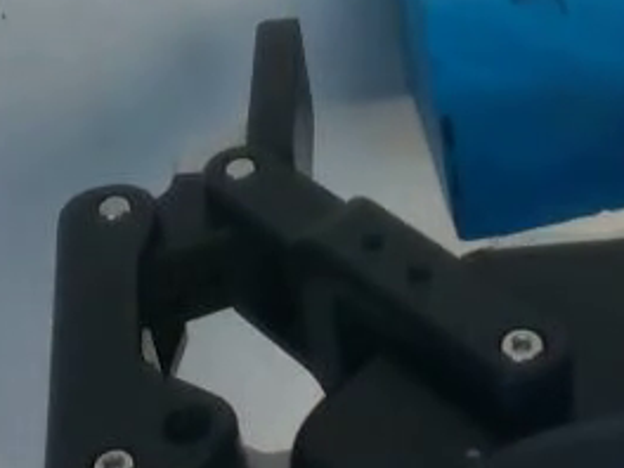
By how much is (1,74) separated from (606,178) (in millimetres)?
119

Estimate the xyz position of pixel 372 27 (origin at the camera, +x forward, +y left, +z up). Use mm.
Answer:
(282, -12, 41)

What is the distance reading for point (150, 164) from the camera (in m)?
0.298

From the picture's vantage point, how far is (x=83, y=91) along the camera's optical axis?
0.286m

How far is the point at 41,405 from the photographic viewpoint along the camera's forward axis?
336 millimetres

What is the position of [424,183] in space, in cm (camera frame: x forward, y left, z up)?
(30.6, -2.4, 1.1)

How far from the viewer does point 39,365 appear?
1.079 feet

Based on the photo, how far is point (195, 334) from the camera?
0.327 m

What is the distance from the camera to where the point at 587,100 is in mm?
233

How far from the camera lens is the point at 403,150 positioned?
0.985 ft

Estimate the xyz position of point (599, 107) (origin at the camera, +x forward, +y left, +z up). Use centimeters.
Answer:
(23.4, -4.7, 2.1)

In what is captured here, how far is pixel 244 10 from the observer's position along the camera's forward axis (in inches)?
10.93

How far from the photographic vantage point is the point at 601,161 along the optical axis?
0.791 ft

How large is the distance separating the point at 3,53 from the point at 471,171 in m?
0.098
